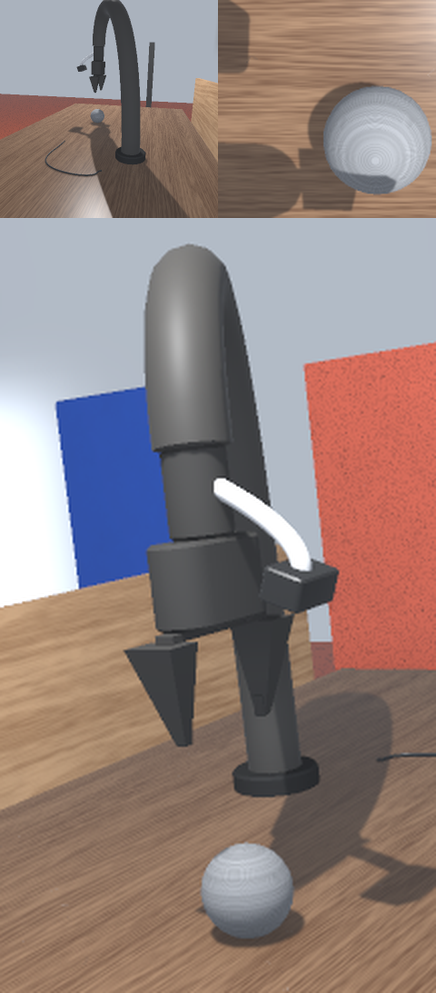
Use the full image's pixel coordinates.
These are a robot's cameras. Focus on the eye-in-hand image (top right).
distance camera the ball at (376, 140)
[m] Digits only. 0.185
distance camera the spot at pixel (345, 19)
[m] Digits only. 0.237
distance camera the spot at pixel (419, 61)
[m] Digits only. 0.234
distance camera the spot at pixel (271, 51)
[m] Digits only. 0.251
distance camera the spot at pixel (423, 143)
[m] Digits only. 0.193
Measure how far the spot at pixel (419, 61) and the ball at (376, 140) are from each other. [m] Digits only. 0.077
